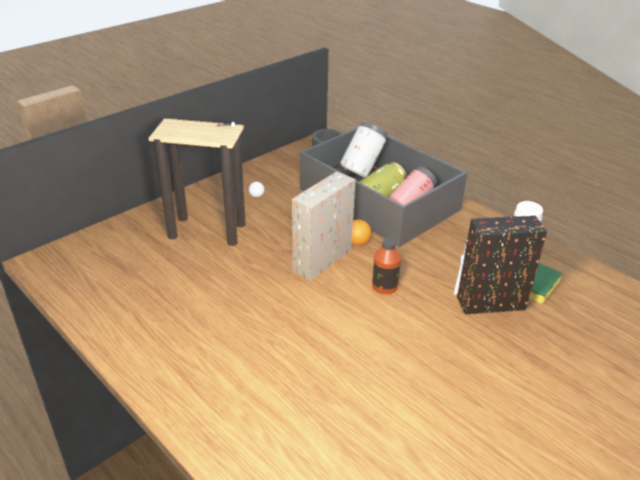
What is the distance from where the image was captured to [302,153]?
1812 millimetres

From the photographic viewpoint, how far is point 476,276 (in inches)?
55.17

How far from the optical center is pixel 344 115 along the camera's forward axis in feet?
14.330

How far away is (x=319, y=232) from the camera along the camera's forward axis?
4.915 ft

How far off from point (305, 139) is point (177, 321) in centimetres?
91.0

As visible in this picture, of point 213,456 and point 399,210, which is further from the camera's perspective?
point 399,210

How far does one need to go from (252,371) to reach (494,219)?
595 mm

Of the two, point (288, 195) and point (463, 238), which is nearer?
point (463, 238)

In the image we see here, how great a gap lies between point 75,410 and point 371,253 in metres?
1.054

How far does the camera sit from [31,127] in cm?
228.3

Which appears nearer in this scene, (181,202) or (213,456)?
(213,456)

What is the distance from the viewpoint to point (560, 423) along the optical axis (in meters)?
1.226

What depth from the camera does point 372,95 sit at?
15.229 ft

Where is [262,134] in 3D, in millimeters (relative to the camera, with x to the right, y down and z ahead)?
(-178, -326, 2022)

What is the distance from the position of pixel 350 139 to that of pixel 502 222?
686 mm

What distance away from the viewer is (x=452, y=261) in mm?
1623

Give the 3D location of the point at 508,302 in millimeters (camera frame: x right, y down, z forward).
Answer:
(420, 139, 1459)
